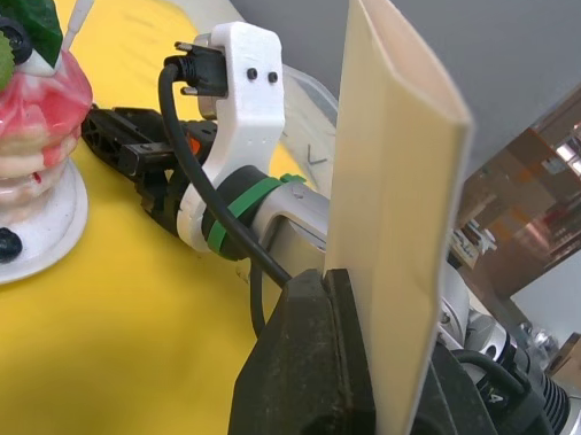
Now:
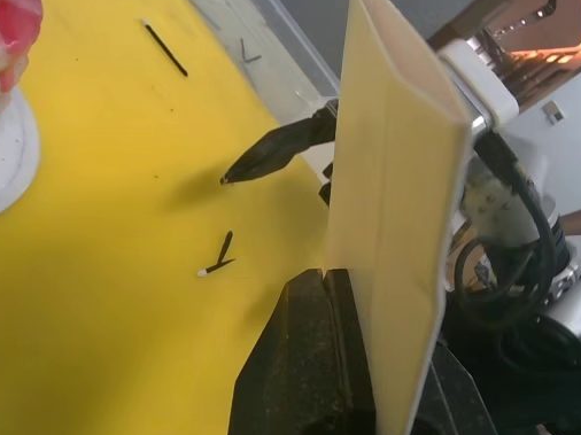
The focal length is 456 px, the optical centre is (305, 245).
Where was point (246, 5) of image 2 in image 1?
[316, 117]
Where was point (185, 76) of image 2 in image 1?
hidden
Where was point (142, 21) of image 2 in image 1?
hidden
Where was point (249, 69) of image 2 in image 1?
[313, 170]
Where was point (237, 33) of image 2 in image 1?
[305, 140]
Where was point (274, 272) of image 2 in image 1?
hidden
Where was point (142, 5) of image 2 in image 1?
hidden
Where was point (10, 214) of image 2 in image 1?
[47, 277]
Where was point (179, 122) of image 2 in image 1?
hidden
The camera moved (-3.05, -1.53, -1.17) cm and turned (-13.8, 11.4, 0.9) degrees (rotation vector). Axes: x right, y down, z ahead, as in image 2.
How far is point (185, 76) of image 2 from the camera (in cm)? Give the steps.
Match in image 1: hidden, so can't triangulate
Depth by eye ≈ 34.6 cm
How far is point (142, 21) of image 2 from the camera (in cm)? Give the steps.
Match in image 1: hidden, so can't triangulate
Depth by eye ≈ 34.0 cm
